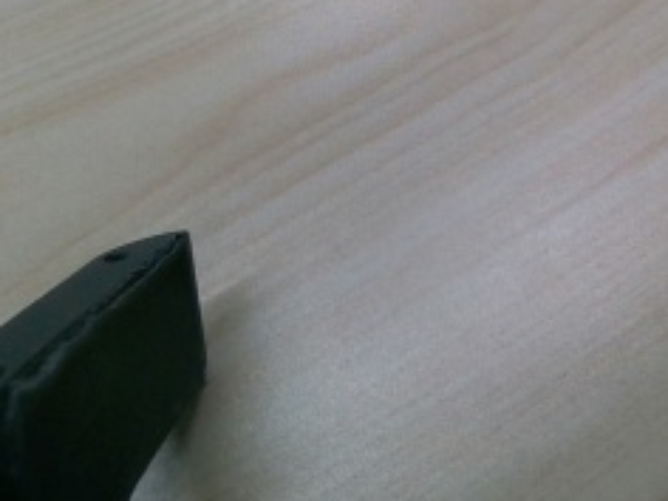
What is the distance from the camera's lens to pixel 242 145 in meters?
0.12

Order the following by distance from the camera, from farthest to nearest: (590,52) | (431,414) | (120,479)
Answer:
(590,52), (431,414), (120,479)

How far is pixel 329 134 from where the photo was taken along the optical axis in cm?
11.8

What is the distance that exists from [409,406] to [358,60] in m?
0.07

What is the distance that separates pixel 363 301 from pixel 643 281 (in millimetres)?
48

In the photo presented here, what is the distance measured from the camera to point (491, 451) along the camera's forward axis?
0.302ft

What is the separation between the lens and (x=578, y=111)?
11.2 cm

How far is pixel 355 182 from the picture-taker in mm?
113

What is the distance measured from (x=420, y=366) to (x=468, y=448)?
1.4 centimetres

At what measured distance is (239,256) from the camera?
0.365ft

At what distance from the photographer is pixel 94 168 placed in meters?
0.12

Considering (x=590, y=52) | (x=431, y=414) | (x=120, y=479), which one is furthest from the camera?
(x=590, y=52)

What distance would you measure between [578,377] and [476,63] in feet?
0.21

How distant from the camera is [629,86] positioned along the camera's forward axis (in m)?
0.11

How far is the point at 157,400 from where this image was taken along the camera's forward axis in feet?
0.26

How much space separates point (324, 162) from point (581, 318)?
0.05m

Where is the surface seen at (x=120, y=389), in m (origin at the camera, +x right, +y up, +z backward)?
(-0.023, -0.015, -0.072)

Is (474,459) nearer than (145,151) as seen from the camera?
Yes

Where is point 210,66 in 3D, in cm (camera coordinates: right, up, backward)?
(-2.5, 3.8, -12.9)

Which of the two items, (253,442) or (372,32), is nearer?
(253,442)

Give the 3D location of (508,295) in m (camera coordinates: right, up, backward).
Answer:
(0.029, -0.008, -0.101)

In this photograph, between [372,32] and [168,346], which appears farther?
[372,32]
